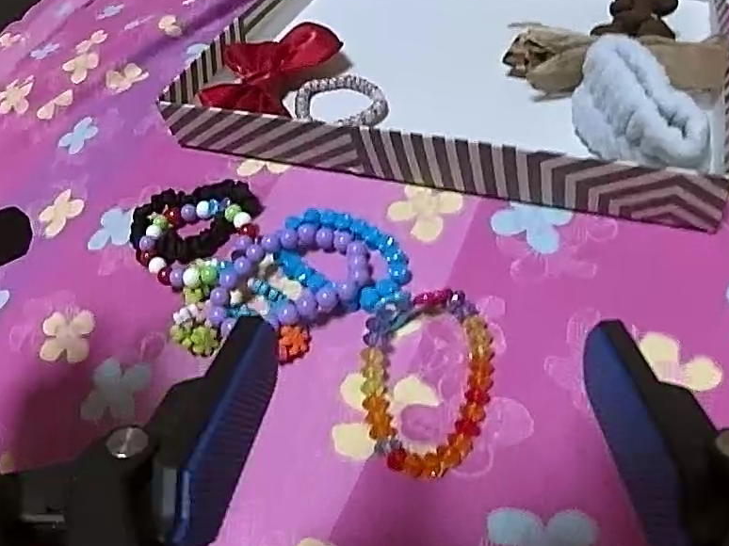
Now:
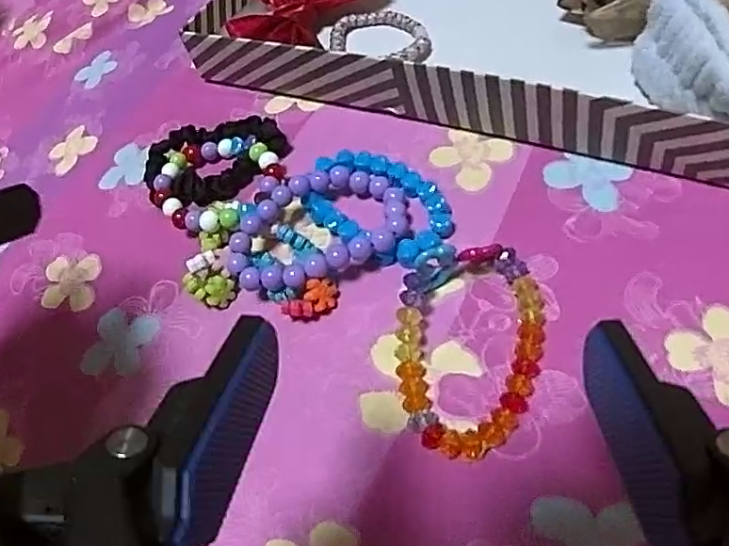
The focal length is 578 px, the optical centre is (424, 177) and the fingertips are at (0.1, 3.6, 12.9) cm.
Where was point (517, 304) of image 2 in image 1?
[468, 340]
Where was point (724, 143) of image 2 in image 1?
[654, 185]
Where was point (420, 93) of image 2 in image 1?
[376, 154]
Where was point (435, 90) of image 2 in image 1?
[389, 151]
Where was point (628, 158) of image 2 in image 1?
[567, 203]
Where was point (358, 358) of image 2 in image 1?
[329, 394]
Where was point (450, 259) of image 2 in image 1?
[406, 303]
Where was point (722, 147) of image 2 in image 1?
[652, 188]
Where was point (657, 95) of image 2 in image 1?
[595, 143]
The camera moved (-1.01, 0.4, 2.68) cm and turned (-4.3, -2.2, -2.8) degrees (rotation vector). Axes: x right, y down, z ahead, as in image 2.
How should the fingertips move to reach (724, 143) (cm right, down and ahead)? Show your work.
In image 1: (654, 185)
Lens distortion: too large to triangulate
Depth ≈ 20.4 cm
Right of the camera ≈ 11.7 cm
Down from the camera ≈ -1.3 cm
Offset = (right, down, depth) - fingertips = (11.7, -1.3, 20.4) - (0.1, 3.6, 12.9) = (11.6, -4.9, 7.5) cm
Between the fingers? no
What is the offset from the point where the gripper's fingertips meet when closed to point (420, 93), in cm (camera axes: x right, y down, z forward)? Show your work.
In image 1: (376, 154)
Lens distortion: small
With the camera's turn undone = (376, 154) rotated by (4.3, 2.2, 2.8) degrees = (400, 109)
Shift in x = 400 - 420 = -20 px
Pixels from centre = 400 - 424 = -24 px
Depth = (focal length × move right - pixels from centre × move ahead) / shift = (578 × (-1.01) - (-24) × 2.68) / (-20) = (-583.78 - (-64.32)) / (-20) = -519.46 / (-20) = 26.0 cm
Right of the camera = (x - centre x) × depth / focal length = (420 - 424) × 26.0 / 578 = -0.2 cm
Down from the camera = (y - centre y) × depth / focal length = (93 - 177) × 26.0 / 578 = -3.8 cm
Offset = (right, down, depth) - fingertips = (-0.2, -3.8, 26.0) - (0.1, 3.6, 12.9) = (-0.3, -7.4, 13.1) cm
Between the fingers? no
